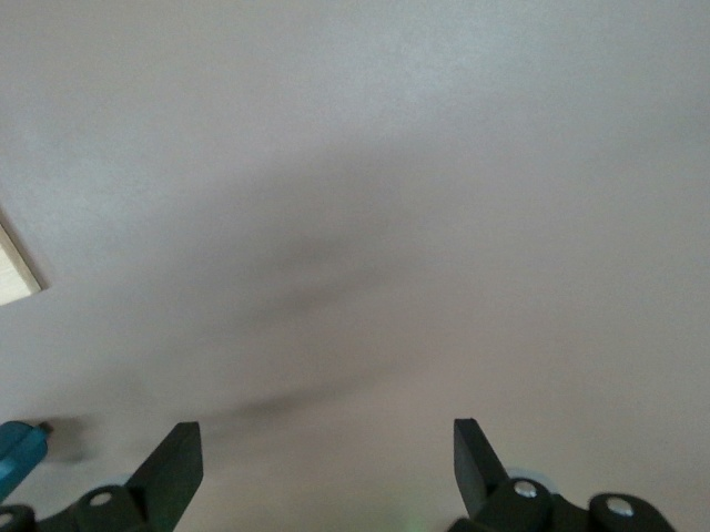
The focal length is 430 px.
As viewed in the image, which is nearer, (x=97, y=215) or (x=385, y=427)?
(x=97, y=215)

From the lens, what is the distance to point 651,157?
0.452 metres

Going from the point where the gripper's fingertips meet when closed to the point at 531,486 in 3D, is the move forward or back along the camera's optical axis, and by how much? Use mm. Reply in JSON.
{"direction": "back", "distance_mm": 63}

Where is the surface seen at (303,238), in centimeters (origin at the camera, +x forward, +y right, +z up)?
(49.7, -6.3, 3.3)

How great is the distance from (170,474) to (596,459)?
0.641 meters

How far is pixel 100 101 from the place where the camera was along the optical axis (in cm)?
45.2

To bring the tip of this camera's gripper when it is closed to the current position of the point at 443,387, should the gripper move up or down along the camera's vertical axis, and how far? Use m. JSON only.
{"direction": "down", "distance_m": 0.097}

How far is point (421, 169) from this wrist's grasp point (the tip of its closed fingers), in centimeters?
35.4

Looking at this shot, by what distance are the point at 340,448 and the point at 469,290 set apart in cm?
29.0

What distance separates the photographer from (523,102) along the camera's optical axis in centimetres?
43.8

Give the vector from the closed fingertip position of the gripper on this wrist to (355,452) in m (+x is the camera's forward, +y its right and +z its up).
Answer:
(0.440, 0.008, -0.201)

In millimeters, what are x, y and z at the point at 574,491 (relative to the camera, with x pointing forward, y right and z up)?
(613, 312, -323)

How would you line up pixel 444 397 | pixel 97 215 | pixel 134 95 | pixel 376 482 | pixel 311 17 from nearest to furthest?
1. pixel 311 17
2. pixel 134 95
3. pixel 97 215
4. pixel 444 397
5. pixel 376 482

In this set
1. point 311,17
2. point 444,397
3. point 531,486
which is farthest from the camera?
point 444,397

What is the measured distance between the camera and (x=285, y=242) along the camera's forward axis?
500mm

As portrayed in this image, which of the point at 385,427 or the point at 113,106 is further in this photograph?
the point at 385,427

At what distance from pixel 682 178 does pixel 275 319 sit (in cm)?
48.6

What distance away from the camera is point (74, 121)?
1.511 feet

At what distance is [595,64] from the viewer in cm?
42.3

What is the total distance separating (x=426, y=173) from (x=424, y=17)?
0.151 meters

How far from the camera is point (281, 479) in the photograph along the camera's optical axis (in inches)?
24.62

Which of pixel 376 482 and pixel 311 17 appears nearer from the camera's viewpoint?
pixel 311 17

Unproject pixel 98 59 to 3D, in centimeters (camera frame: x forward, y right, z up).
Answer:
(43.8, -26.7, 21.5)

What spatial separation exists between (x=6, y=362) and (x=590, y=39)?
0.796 metres

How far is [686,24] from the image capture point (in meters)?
0.409

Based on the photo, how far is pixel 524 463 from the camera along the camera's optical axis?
1.966 feet

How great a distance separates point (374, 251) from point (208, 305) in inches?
8.57
